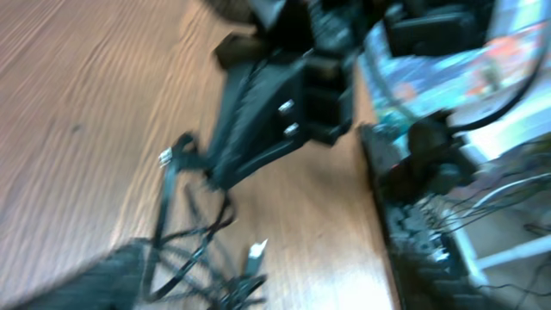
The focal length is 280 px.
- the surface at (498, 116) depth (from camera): 29.7 cm
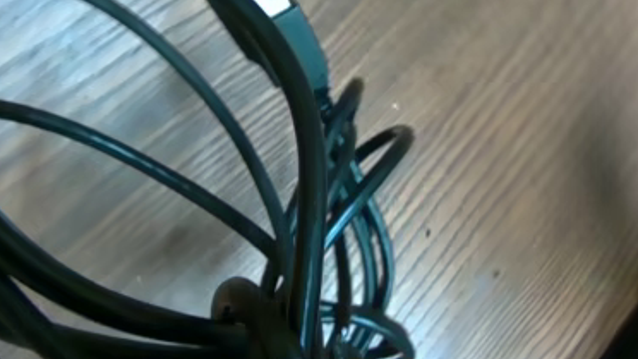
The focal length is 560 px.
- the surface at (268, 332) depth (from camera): 8.3 cm
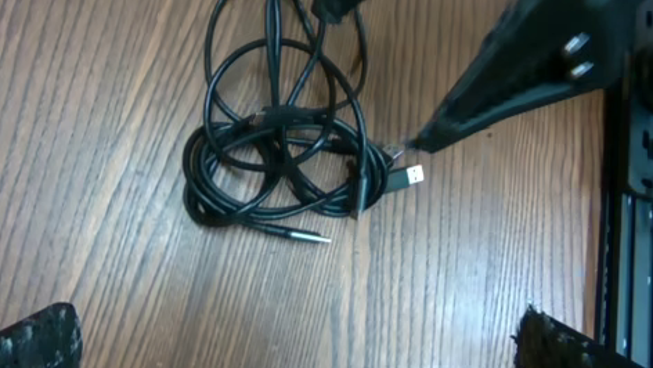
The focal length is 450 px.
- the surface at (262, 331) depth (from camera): 28.4 cm
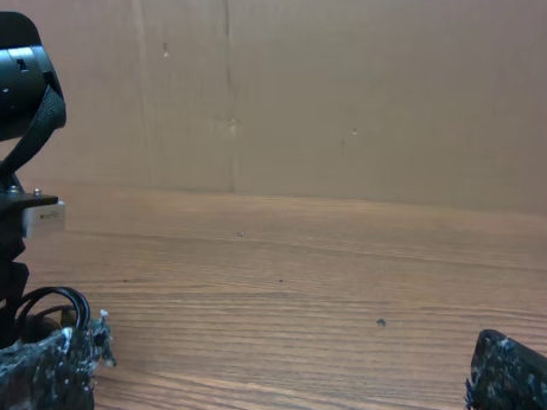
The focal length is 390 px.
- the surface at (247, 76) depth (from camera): 58.3 cm
